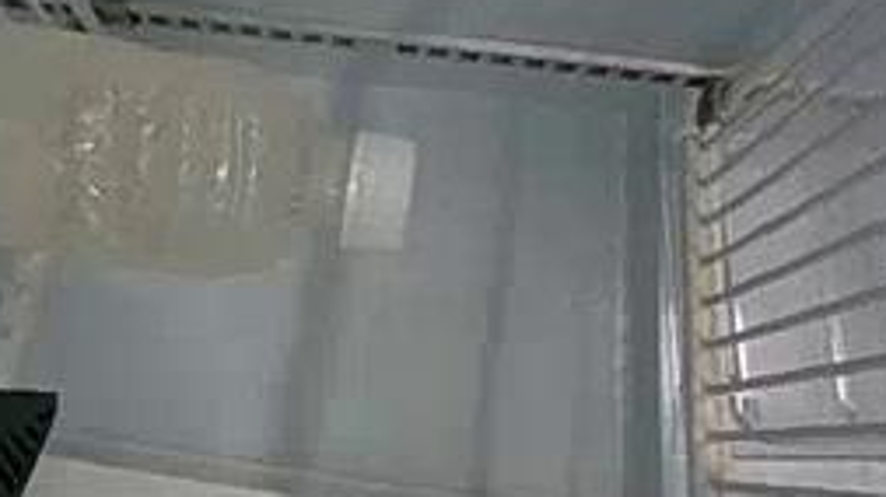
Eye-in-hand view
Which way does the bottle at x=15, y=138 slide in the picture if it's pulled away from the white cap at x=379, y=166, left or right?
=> Left
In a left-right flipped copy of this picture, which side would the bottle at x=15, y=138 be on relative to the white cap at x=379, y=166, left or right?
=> Right
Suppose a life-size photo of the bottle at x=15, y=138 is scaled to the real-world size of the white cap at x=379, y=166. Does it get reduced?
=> Yes
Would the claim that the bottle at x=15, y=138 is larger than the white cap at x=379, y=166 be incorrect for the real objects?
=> No
